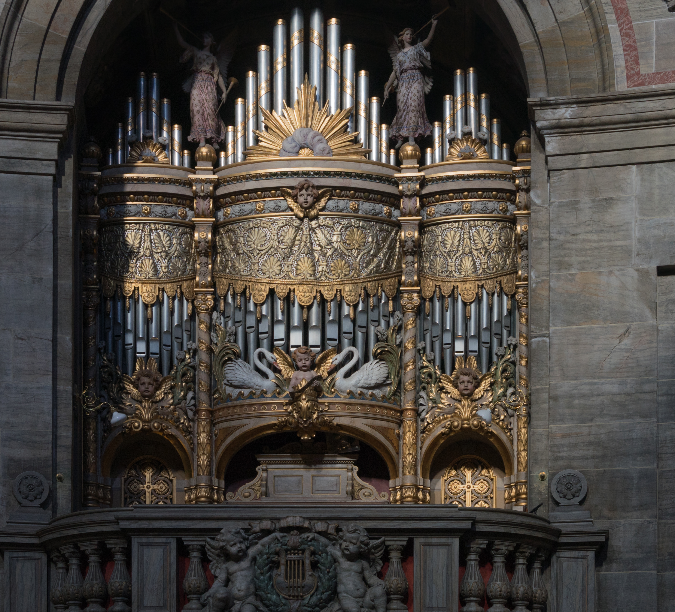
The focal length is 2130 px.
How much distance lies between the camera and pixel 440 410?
2278cm

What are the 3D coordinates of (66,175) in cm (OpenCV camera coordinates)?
(-282, -136, 2212)

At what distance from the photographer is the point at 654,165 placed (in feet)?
70.2

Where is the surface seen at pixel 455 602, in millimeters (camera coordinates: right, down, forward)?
(1105, 2774, 20046)

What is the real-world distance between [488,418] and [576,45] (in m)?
4.02

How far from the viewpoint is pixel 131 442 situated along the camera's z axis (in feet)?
75.3

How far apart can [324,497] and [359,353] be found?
5.26ft

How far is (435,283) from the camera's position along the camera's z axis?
23.1m

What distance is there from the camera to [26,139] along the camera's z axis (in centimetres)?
2166

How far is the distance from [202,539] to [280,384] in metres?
2.99

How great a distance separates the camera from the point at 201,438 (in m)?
22.7

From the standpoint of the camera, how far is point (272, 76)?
78.1 feet

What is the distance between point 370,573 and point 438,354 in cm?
366

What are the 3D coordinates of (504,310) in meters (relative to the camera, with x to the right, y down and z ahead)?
(1.79, 0.05, 22.92)

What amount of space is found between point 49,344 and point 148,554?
8.53 feet

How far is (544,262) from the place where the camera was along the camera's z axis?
72.4ft

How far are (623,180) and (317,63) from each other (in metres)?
4.06

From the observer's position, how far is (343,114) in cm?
2347
